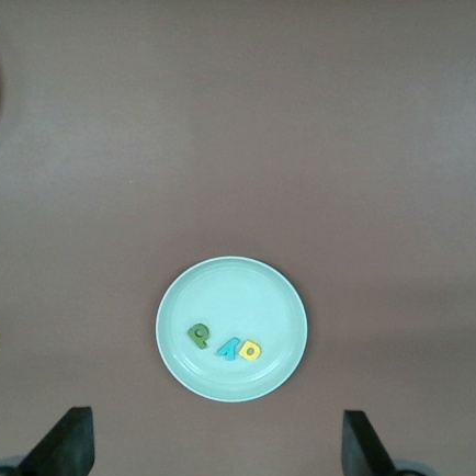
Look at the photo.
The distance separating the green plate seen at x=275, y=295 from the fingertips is 40.5 centimeters.
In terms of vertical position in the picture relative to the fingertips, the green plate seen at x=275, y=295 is further up.
